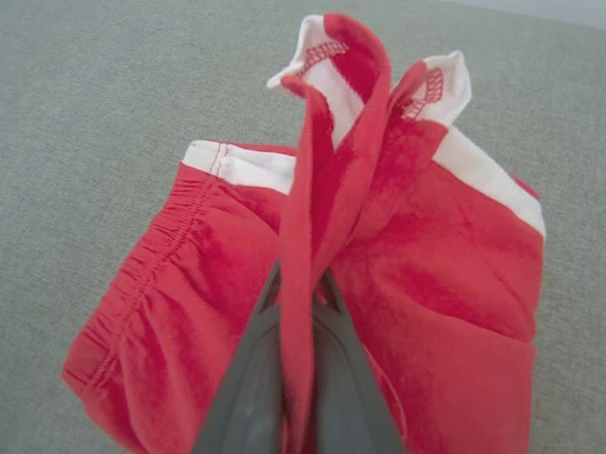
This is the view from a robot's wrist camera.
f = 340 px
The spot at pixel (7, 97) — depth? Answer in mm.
261 millimeters

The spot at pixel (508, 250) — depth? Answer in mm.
154 millimeters

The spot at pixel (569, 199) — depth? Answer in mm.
175 millimeters

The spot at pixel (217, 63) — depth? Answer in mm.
253 millimeters

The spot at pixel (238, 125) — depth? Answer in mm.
222 millimeters

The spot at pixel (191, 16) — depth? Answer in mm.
287 millimeters

